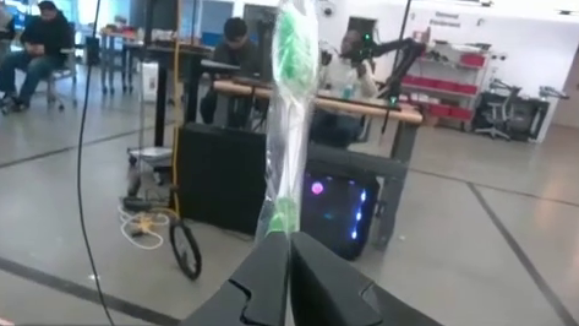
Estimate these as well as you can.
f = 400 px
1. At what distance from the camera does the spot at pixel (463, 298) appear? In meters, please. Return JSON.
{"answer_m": 2.09}
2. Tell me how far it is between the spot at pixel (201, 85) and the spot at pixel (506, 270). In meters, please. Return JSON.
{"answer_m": 2.40}
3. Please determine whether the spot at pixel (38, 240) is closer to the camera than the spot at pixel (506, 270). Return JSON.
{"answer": true}
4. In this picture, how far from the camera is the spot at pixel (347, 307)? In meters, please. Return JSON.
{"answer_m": 0.07}
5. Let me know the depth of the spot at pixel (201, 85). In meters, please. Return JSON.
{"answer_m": 3.00}
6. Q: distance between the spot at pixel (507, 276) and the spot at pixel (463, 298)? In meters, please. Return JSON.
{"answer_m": 0.49}
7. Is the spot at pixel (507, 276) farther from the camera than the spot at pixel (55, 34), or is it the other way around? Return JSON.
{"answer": "spot at pixel (55, 34)"}
